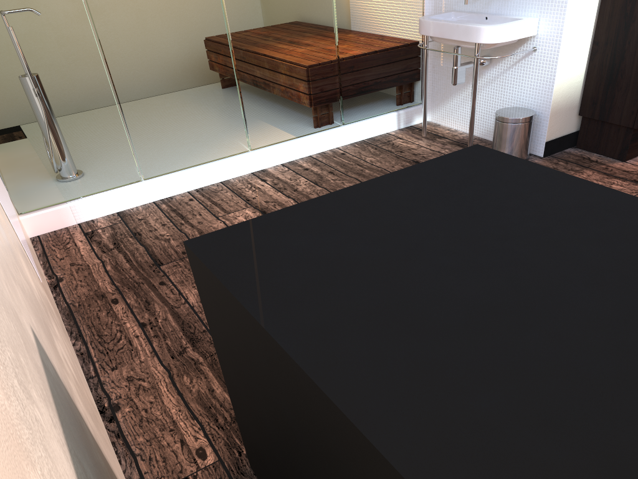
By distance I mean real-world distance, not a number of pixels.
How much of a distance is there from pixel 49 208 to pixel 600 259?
2788 millimetres

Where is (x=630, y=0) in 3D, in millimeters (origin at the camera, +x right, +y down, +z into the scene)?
(1573, -1320, 2791)

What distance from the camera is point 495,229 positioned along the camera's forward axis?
1035 mm

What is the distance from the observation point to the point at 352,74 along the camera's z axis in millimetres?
3565

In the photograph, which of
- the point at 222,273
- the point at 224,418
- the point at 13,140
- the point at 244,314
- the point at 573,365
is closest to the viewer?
the point at 573,365

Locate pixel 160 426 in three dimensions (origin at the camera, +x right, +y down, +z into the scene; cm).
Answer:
(-50, 52, 175)

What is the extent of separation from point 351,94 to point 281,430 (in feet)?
9.72

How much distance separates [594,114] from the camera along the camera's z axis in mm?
3176

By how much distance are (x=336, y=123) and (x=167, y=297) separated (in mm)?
1863

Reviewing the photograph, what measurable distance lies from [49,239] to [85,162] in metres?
0.45

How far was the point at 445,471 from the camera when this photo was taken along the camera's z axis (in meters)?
0.61

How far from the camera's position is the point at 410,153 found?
3.53 m

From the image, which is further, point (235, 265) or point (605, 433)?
point (235, 265)

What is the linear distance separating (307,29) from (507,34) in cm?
113

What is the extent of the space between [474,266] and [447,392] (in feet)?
0.99

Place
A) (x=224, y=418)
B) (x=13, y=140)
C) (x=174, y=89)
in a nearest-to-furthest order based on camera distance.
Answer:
(x=224, y=418) → (x=13, y=140) → (x=174, y=89)

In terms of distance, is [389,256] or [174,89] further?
[174,89]

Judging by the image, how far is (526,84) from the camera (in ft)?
10.5

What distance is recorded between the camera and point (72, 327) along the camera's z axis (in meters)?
2.22

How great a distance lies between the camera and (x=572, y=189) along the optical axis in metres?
1.15

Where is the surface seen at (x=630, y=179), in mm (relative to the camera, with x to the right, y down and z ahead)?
(1657, -434, 2934)

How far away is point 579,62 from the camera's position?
3.07 m

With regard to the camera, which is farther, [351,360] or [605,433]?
[351,360]
